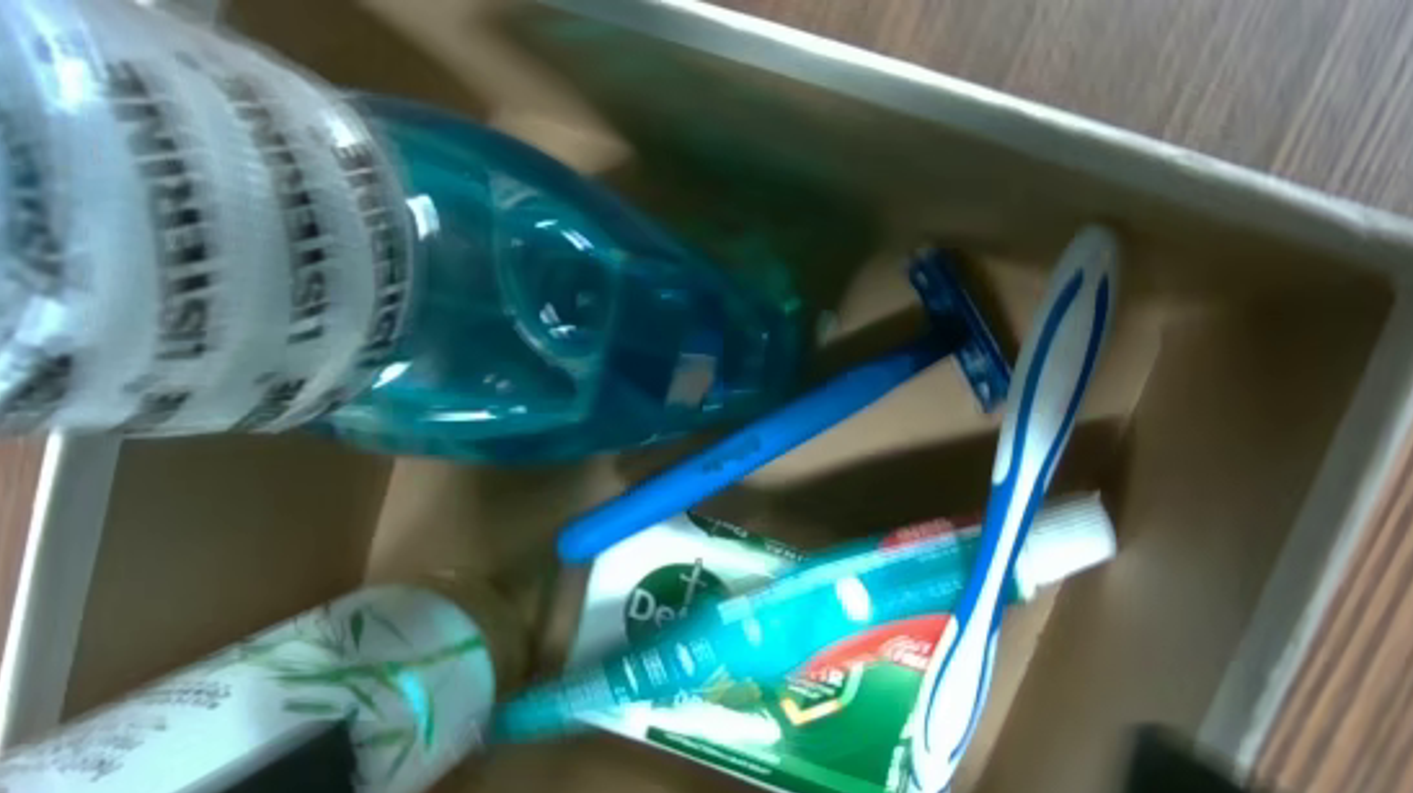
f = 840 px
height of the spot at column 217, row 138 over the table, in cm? The spot at column 217, row 138 is 16.5 cm above the table.
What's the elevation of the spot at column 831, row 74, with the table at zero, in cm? Relative to the table, the height of the spot at column 831, row 74 is 10.3 cm.
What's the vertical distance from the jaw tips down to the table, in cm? The fingertips are 12.8 cm off the table.
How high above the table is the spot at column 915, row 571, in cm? The spot at column 915, row 571 is 3.6 cm above the table.
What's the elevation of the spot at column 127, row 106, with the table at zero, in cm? Relative to the table, the height of the spot at column 127, row 106 is 17.0 cm.
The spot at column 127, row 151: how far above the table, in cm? Relative to the table, the height of the spot at column 127, row 151 is 17.1 cm.
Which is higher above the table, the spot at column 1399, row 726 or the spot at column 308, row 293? Of the spot at column 1399, row 726 and the spot at column 308, row 293, the spot at column 308, row 293 is higher.
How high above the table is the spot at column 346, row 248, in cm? Measured up from the table, the spot at column 346, row 248 is at 15.5 cm.
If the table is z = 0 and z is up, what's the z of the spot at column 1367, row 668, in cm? The spot at column 1367, row 668 is 0.0 cm above the table.
